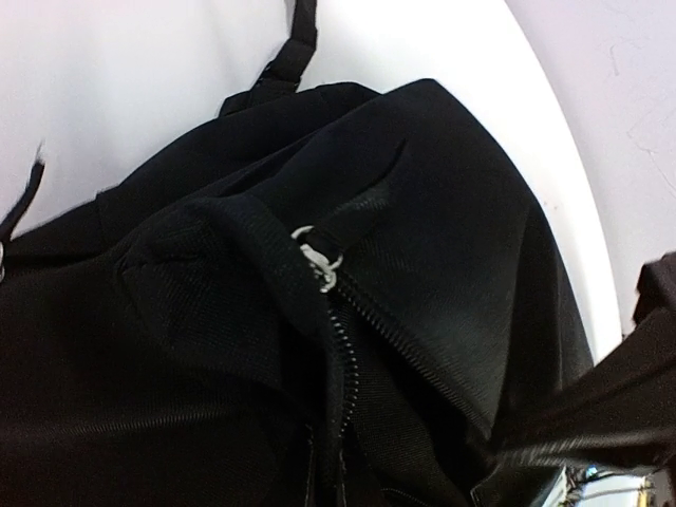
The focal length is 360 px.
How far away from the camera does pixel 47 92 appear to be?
18.8 centimetres

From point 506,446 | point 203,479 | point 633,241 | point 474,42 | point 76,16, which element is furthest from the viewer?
point 633,241

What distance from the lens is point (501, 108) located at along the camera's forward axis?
14.85 inches

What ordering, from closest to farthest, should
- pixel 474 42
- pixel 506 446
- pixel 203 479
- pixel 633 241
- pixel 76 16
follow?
pixel 506 446, pixel 203 479, pixel 76 16, pixel 474 42, pixel 633 241

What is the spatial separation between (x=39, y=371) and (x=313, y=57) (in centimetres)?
29.5

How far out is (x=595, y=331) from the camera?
1.385ft

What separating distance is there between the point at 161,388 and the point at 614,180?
621 millimetres

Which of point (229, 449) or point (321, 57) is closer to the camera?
point (229, 449)

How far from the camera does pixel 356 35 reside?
0.30 metres

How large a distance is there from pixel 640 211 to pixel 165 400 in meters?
0.63

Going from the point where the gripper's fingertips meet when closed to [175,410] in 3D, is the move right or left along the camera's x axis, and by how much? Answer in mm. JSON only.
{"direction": "left", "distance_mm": 66}

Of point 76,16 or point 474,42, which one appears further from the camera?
point 474,42

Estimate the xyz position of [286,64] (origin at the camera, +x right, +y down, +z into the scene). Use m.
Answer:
(-0.033, -0.144, 0.259)

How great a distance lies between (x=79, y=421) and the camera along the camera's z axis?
0.391ft

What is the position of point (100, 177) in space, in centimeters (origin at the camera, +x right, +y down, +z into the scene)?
(-15.1, -4.5, 20.2)

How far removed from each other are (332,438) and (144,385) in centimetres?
9.9

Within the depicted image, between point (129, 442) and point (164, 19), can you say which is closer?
point (129, 442)

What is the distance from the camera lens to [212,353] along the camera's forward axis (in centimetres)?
12.1

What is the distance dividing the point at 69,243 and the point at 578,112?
0.64 m

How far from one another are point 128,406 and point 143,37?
0.26 metres

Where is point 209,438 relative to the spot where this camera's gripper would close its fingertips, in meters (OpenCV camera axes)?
(-0.052, 0.031, 0.041)

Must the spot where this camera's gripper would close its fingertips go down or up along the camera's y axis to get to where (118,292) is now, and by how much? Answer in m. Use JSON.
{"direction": "up", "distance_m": 0.032}

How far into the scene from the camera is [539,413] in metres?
0.11

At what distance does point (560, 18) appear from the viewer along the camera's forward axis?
1.311ft

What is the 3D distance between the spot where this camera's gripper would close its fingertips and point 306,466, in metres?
0.03

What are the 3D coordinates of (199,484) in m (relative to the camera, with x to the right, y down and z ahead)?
(-0.058, 0.105, 0.129)

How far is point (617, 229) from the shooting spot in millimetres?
454
